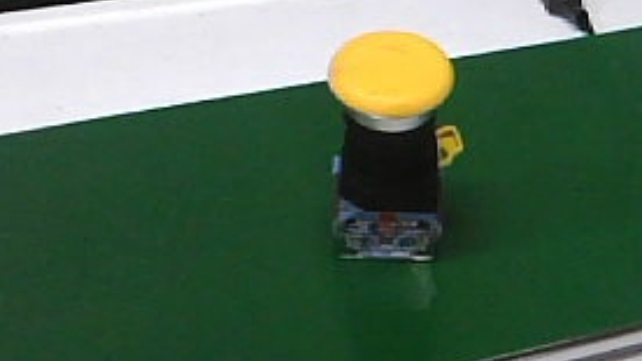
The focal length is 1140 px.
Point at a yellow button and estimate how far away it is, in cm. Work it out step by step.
Pixel: (382, 73)
Endpoints: (329, 73), (452, 73)
Span in the image = 452 - 329 = 123 px
True span ~ 3.7 cm
Depth = focal length * true span / span in the image = 1140 * 3.7 / 123 = 34.3 cm
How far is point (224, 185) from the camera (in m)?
0.41
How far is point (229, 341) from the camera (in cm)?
35.9
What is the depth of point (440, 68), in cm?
34.2
